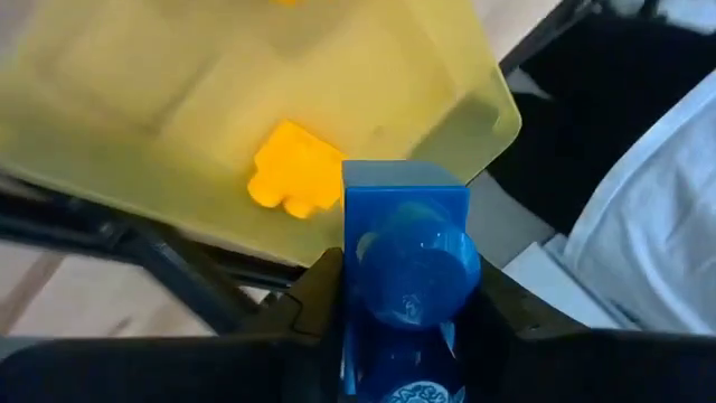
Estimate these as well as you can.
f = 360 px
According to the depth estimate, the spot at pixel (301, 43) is twenty-two centimetres from the camera.
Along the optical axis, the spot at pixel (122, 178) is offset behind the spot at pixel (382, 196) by ten centimetres.
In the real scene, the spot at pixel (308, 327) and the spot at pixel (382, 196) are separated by three centimetres, point to point.
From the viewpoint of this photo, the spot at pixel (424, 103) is thirty centimetres away.
